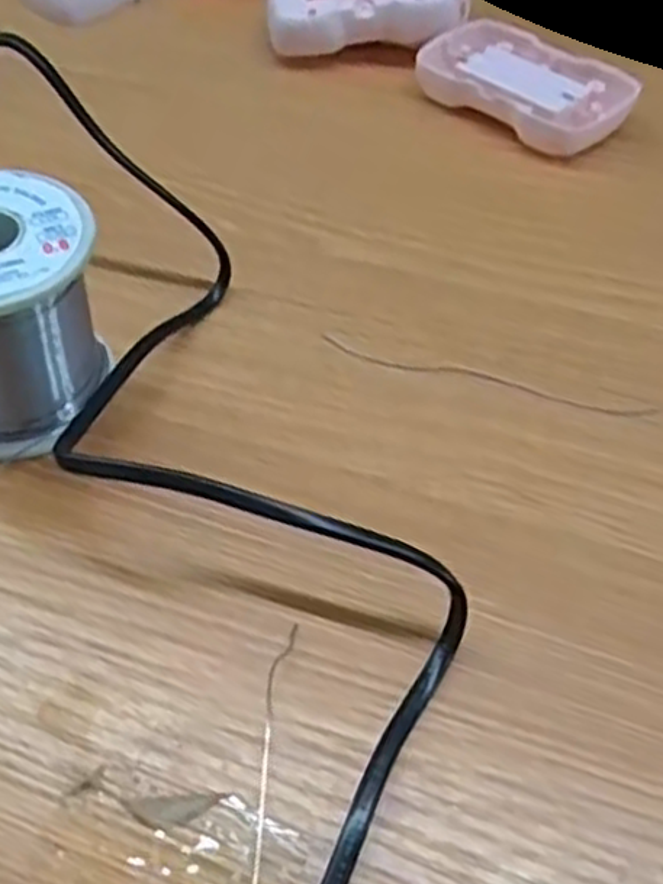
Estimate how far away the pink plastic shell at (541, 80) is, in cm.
41.4
